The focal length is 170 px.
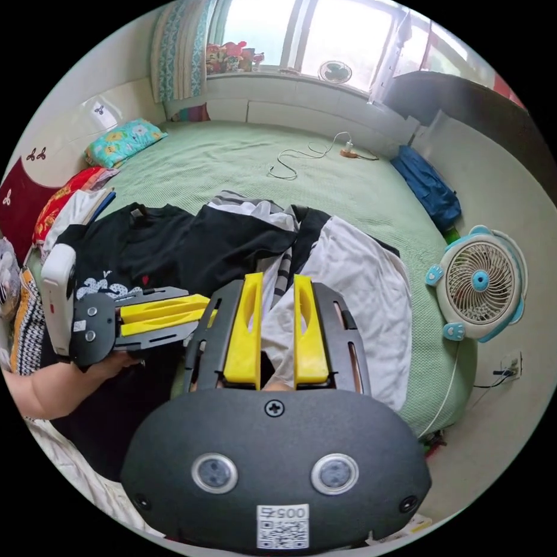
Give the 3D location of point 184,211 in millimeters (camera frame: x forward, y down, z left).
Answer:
(387, -180, 250)

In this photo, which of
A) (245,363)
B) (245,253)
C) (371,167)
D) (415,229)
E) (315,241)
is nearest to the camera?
(245,363)

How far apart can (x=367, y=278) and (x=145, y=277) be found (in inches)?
17.04

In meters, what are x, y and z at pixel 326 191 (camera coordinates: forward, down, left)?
(0.512, -0.296, -0.162)

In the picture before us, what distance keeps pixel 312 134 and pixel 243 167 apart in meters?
0.792

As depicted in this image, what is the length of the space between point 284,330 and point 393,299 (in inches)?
9.17

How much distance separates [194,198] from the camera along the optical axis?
1.395 ft

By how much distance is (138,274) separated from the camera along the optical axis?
290 millimetres

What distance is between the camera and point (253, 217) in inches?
11.38

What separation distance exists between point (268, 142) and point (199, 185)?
1.810 feet

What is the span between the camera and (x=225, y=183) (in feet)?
1.553

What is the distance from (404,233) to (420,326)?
32.6 centimetres

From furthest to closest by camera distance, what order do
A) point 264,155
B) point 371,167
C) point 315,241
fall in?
point 371,167, point 264,155, point 315,241

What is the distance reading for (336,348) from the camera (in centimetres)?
6.8

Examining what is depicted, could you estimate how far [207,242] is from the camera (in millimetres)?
285

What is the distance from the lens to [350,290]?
10.26 inches

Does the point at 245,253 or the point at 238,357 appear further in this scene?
the point at 245,253

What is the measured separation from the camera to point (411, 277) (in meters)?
0.367

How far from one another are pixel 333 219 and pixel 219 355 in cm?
32.8

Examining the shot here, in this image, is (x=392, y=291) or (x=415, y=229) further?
(x=415, y=229)

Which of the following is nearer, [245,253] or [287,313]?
[287,313]

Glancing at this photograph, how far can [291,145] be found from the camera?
737mm

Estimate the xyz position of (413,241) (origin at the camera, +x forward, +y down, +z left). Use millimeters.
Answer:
(450, -129, -460)
